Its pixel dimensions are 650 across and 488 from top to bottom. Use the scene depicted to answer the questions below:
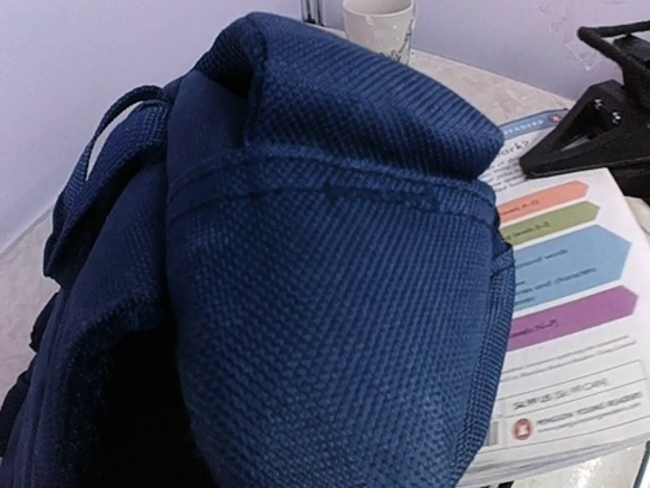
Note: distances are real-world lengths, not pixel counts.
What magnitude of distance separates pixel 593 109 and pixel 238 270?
0.246 metres

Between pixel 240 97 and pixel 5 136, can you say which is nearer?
pixel 240 97

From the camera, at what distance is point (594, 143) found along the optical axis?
20.7 cm

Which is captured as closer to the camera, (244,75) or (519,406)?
(244,75)

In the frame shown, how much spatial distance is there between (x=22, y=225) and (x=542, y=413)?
2.064 ft

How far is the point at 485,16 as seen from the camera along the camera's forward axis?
65.9 cm

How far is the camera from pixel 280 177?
2.15 inches

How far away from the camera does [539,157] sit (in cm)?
22.6

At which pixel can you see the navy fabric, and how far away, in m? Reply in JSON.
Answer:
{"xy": [313, 300], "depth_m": 0.051}

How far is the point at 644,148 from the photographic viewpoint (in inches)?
7.70

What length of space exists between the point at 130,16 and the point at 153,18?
0.042m

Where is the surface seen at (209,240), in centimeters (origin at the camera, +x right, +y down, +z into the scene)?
(-1.4, 0.0, 5.3)

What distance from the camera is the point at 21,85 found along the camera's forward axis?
1.477ft

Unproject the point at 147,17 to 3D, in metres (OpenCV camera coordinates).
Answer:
(-0.254, -0.316, 0.559)

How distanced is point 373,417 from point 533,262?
155 millimetres

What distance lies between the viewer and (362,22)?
0.517 metres

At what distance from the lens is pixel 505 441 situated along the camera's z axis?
0.420ft

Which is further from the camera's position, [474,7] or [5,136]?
[474,7]
